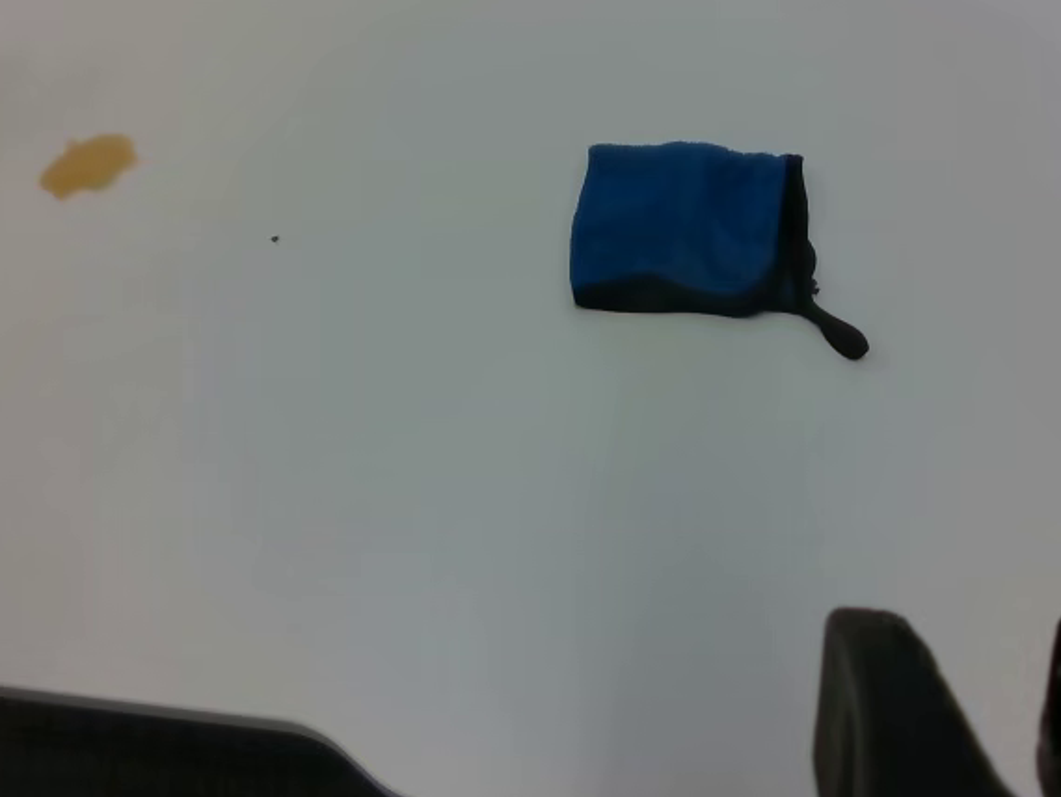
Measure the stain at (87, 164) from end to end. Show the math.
Physical span ≈ 4.9 cm
Opposite edges: (42, 175), (134, 154)
Span in pixels = √((134 - 42)² + (175 - 154)²) = 94 px
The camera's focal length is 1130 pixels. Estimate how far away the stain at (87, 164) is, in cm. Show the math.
Distance from the camera = focal length × physical span / span in pixels = 1130 × 4.9 / 94 = 58.9 cm
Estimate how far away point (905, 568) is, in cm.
50.5
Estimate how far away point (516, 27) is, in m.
0.69
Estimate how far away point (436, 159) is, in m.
0.63
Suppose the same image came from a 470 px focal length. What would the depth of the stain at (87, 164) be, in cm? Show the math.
Distance from the camera = focal length × physical span / span in pixels = 470 × 4.9 / 94 = 24.5 cm
